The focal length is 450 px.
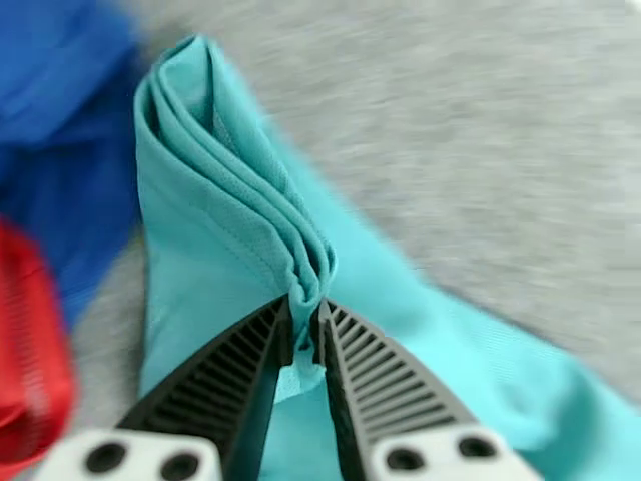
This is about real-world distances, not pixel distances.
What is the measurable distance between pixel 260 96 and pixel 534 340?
0.158 metres

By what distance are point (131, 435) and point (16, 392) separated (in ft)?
0.322

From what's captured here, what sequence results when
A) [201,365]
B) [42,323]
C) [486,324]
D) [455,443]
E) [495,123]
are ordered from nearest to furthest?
[455,443] → [201,365] → [42,323] → [486,324] → [495,123]

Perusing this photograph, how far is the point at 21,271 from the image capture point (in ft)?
0.506

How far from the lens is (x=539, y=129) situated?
0.220 m

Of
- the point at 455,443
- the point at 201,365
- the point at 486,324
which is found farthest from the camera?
the point at 486,324

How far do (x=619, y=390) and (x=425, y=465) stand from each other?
180 mm

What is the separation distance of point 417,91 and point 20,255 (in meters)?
0.174

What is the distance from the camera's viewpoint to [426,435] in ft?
0.251

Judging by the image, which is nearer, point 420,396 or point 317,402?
point 420,396

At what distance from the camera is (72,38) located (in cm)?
15.1

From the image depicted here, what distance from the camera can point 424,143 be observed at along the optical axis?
207 millimetres

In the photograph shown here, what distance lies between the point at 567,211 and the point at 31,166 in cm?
22.8

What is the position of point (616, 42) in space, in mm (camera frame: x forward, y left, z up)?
(238, -157, 105)

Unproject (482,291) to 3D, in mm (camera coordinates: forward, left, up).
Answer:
(199, -71, -22)

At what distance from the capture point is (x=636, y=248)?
21.8cm

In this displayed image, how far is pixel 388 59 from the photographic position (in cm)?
21.1

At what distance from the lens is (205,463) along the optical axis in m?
0.071

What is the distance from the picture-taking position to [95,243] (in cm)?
17.1

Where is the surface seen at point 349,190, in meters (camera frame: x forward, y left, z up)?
(0.196, -0.012, 0.022)

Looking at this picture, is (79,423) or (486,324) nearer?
(79,423)

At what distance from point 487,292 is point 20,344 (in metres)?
0.180
